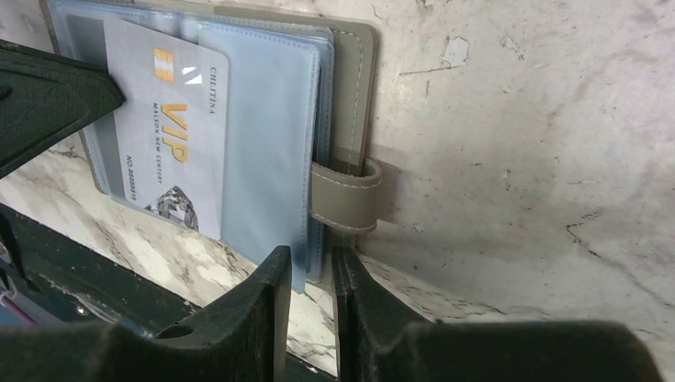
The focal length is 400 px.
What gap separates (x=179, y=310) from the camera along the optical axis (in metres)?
0.256

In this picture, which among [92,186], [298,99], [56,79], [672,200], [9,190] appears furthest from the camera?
[9,190]

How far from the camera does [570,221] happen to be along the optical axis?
113 millimetres

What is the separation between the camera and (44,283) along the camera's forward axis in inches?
13.87

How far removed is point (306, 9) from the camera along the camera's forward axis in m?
0.123

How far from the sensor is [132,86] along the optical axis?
0.158 m

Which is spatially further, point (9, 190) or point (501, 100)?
point (9, 190)

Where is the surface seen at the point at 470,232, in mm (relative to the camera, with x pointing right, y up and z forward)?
(43, -14, 130)

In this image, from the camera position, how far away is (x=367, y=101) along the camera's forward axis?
0.410 ft

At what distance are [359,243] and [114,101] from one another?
0.370ft

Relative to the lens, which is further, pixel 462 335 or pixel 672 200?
pixel 672 200

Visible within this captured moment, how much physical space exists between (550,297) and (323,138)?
0.291 ft

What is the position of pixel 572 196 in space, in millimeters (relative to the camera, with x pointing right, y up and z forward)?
(65, -1, 110)

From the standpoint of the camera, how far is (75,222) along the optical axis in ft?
0.889

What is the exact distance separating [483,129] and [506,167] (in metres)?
0.013

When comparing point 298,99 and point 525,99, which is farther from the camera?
point 298,99

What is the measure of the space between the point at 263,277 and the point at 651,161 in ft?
0.334

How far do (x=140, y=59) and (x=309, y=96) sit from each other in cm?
7.5

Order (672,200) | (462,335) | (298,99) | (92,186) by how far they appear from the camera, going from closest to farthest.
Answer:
(462,335) → (672,200) → (298,99) → (92,186)

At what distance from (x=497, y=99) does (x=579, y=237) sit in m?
0.046

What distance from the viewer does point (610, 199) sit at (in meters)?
0.106

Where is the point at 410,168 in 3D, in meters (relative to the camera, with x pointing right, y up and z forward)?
(0.024, 0.007, 0.130)

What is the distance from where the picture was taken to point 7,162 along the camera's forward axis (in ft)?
0.498
